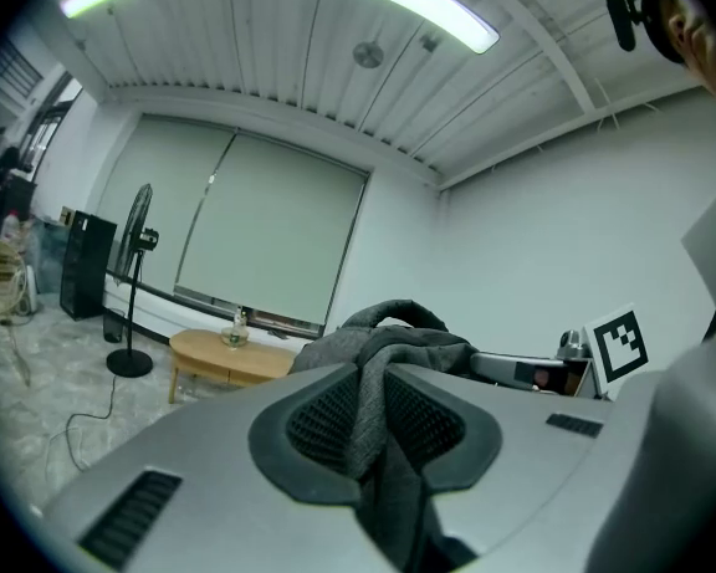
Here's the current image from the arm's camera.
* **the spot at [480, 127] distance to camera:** 1.45 metres
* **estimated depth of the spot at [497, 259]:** 1.70 metres
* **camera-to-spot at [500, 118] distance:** 1.22 metres
